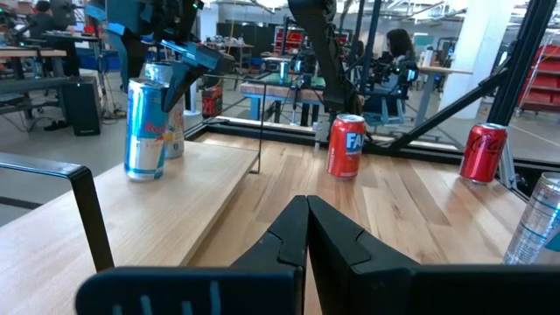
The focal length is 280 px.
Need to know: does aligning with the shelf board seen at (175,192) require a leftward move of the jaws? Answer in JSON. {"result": true}
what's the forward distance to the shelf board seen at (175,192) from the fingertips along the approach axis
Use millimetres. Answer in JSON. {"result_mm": 252}
